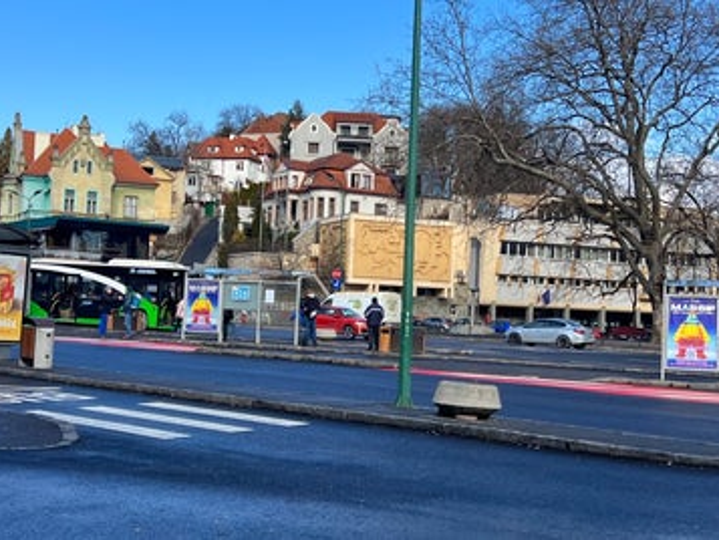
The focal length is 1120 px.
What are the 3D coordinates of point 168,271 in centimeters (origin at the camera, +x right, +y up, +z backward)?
(-794, -4, -4656)

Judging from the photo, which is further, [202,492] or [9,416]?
[9,416]

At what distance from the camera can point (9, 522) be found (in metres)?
7.45

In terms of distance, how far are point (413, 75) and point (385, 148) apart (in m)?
28.4

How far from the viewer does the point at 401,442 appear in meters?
12.7

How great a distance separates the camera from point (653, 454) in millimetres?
11792

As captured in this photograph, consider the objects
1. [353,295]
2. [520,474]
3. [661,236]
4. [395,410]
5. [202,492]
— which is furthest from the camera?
[353,295]

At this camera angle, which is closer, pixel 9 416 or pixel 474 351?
pixel 9 416

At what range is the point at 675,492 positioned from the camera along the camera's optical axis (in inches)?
385

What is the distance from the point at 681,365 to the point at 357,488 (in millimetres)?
17928

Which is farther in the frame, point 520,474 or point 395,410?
point 395,410

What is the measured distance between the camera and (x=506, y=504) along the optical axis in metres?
8.81

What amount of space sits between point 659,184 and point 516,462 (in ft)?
118

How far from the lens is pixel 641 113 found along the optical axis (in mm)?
43283

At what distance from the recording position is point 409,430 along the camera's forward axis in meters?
13.8

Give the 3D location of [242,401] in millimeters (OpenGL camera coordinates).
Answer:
(-1645, -1860, -15799)

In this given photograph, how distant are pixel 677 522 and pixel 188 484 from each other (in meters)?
3.92

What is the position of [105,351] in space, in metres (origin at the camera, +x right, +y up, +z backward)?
(-6.53, -2.10, -28.89)

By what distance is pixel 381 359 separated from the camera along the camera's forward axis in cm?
3051

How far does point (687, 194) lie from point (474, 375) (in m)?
23.3

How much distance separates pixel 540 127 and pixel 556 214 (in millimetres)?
5052

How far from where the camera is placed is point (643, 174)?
144 ft

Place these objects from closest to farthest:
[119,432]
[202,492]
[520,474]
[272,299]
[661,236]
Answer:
1. [202,492]
2. [520,474]
3. [119,432]
4. [272,299]
5. [661,236]
